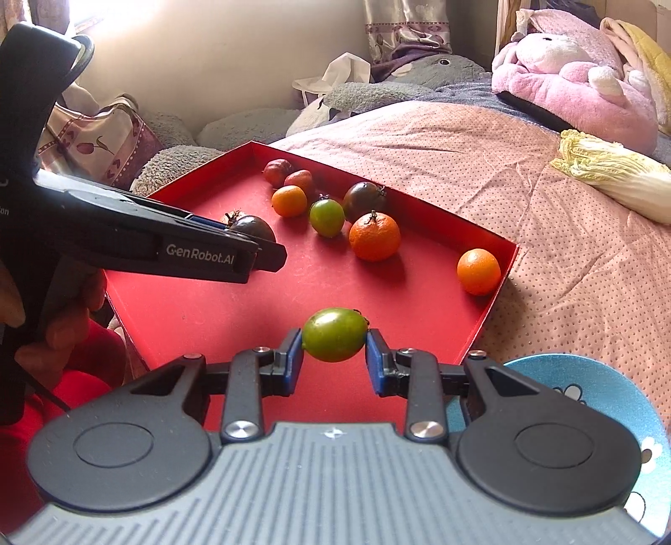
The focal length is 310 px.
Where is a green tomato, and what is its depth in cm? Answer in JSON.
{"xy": [334, 339], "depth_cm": 12.9}
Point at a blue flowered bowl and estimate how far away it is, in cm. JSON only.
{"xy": [587, 390], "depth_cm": 14.6}
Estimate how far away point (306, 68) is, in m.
1.233
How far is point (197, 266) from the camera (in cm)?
11.3
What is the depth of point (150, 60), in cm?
83.7
